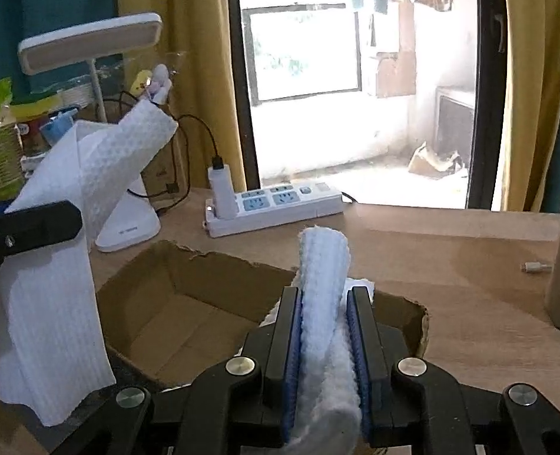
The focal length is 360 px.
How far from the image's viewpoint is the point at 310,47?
210.3cm

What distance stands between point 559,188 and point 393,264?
822mm

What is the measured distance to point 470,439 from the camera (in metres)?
0.05

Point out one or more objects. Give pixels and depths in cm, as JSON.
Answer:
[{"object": "cardboard box", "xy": [187, 294], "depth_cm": 37.2}, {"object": "power strip", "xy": [275, 208], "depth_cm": 48.3}, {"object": "table", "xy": [476, 252], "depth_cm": 37.7}]

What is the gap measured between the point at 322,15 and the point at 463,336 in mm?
2233

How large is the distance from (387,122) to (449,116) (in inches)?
17.69

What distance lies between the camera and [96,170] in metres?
0.16

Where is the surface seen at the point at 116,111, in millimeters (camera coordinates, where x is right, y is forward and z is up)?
(-238, 466, 160)

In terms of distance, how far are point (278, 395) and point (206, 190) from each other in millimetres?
568

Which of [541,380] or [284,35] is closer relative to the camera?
[541,380]

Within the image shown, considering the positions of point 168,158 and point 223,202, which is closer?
point 223,202

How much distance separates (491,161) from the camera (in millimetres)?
1128

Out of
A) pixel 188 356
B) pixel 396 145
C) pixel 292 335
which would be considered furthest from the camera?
pixel 396 145

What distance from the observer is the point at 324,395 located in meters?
0.08

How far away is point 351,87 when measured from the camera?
226.4cm

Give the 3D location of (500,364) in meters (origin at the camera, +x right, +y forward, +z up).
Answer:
(0.177, 0.244, -0.118)

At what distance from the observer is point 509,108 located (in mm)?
751

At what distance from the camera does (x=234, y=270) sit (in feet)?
1.04
